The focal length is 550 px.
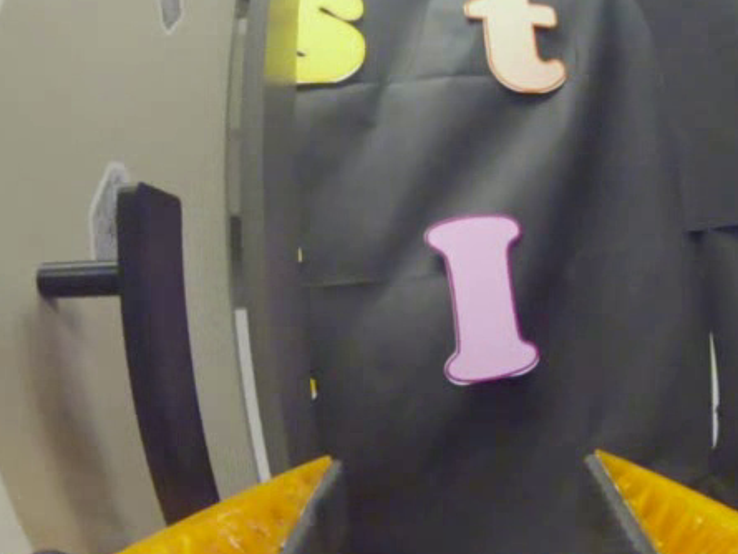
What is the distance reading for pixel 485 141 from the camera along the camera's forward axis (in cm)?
87.8

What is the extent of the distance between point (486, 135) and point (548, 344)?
427 millimetres

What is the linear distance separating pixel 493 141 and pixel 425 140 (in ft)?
0.40

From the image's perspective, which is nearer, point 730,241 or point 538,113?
point 730,241

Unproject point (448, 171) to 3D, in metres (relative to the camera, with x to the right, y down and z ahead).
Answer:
(0.132, -0.202, 0.871)

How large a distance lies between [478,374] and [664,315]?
0.37 metres

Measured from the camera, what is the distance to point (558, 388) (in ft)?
2.83

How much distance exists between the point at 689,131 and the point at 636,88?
0.15m

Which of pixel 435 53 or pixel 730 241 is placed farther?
pixel 435 53

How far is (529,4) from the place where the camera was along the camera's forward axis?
35.35 inches

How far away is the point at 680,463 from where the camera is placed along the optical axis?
865 mm

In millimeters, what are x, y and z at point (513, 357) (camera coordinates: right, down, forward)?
(236, 153, 847)

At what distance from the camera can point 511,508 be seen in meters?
0.85

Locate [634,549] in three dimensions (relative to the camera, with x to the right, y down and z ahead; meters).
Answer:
(0.052, 0.065, 0.086)

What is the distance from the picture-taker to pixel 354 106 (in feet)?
2.87

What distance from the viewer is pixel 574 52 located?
890 mm

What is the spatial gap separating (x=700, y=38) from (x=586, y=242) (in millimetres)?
500

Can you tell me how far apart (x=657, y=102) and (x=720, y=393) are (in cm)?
66.5

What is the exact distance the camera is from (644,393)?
2.829ft

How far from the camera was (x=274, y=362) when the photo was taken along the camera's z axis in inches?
13.18
